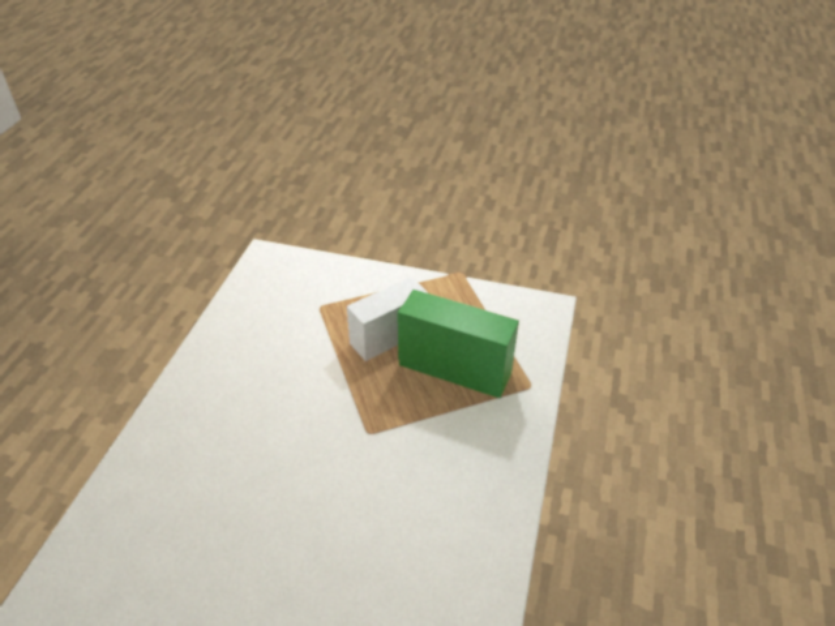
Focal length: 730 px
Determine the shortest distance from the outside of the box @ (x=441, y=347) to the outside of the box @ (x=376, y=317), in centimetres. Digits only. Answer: 0.8
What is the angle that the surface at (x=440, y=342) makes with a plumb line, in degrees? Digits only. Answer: 0
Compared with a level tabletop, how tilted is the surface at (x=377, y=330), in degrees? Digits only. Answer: 90
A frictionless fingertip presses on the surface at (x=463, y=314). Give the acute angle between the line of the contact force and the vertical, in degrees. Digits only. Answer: 0
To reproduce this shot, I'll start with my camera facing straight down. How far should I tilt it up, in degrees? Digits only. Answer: 46
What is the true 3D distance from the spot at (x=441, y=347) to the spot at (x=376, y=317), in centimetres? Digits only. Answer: 11.6
